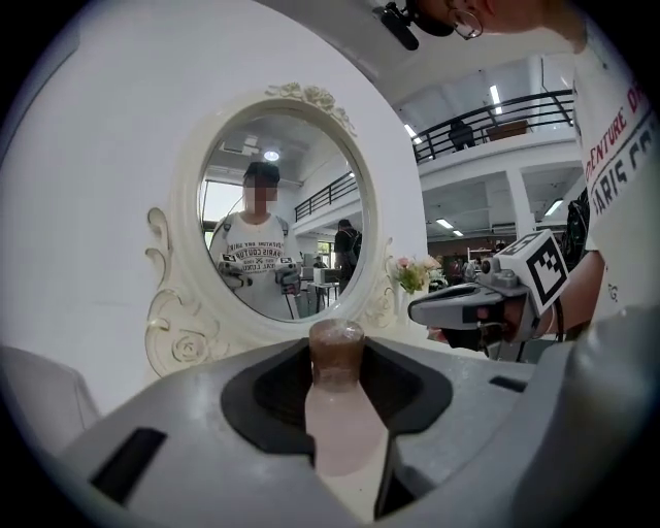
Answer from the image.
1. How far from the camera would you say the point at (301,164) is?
368 mm.
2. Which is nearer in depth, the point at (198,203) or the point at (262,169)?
The point at (198,203).
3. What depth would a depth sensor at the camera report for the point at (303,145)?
369 mm.
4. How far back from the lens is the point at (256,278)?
297 mm.
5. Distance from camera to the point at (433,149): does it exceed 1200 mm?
Yes.
